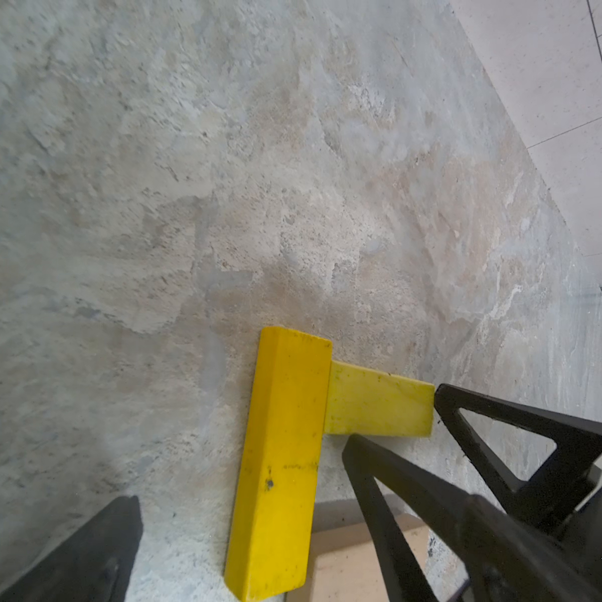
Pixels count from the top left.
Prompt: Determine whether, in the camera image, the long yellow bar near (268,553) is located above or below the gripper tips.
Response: The long yellow bar near (268,553) appears below the gripper tips in the camera image.

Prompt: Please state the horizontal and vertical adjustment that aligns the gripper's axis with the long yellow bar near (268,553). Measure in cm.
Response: Adjust 1 cm to the left and 3 cm down.

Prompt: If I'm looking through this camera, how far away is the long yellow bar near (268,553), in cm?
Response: 12 cm.

